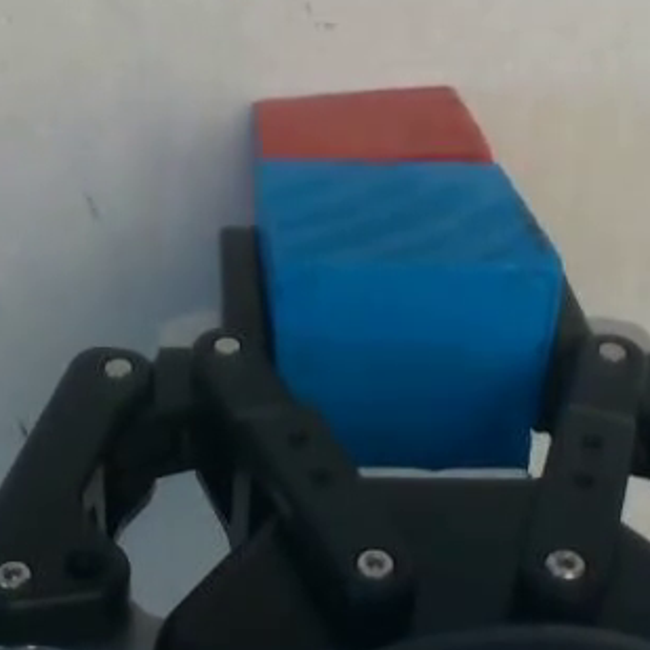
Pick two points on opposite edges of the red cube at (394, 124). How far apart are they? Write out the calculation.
Real span ≈ 4.9 cm
Endpoints: (255, 128), (474, 123)
Apparent span = √((474 - 255)² + (128 - 123)²) = 219 px
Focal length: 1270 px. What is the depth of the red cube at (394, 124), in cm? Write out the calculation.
Depth = focal length × real span / apparent span = 1270 × 4.9 / 219 = 28.4 cm
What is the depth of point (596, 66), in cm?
31.2
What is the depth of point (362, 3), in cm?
30.4
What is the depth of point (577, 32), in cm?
30.8
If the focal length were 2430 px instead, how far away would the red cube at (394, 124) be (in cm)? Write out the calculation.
Depth = focal length × real span / apparent span = 2430 × 4.9 / 219 = 54.4 cm
